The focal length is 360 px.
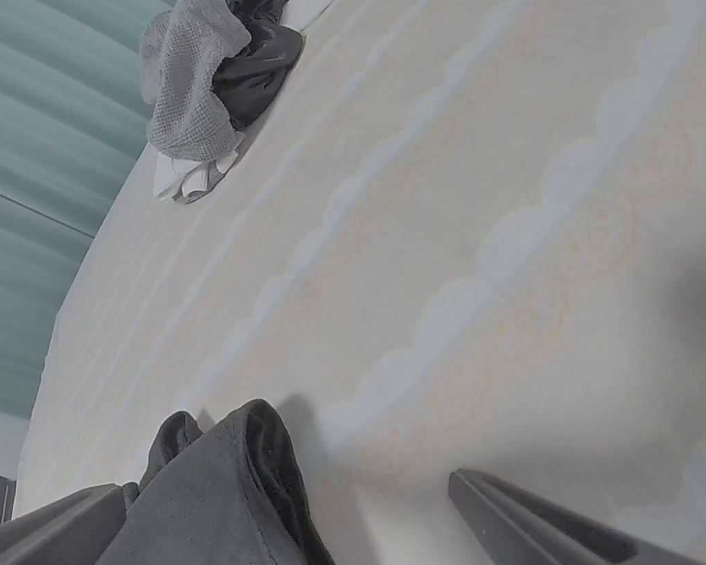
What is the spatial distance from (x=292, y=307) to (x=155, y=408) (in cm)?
13.7

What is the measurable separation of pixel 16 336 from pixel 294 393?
2188mm

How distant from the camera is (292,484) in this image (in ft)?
0.356

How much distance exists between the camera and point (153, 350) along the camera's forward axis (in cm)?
24.7

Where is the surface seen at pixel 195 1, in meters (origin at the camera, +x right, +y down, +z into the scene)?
(-0.127, -0.256, 0.252)

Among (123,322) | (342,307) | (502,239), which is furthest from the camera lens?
(123,322)

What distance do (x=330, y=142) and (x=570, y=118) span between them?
4.77 inches

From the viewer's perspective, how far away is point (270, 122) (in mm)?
268

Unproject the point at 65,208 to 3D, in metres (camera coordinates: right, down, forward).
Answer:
(-1.207, -0.345, 1.204)

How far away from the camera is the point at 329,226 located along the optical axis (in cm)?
16.1

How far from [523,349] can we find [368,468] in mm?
56

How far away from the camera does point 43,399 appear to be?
0.668m

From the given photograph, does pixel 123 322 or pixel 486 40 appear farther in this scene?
pixel 123 322

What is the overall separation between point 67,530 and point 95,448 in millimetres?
306

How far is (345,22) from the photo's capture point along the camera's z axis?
25.6 centimetres

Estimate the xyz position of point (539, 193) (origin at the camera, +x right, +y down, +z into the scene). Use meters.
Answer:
(0.056, -0.027, 0.103)

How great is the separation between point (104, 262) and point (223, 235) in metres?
0.591

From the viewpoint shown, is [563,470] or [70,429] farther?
[70,429]

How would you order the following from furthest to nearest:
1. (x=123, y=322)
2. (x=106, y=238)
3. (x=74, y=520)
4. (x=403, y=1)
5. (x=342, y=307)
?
1. (x=106, y=238)
2. (x=123, y=322)
3. (x=403, y=1)
4. (x=342, y=307)
5. (x=74, y=520)

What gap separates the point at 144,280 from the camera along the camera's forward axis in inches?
13.16

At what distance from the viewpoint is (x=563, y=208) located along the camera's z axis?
97 mm

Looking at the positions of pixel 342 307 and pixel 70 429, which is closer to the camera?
pixel 342 307

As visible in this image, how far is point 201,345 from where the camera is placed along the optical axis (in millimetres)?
196
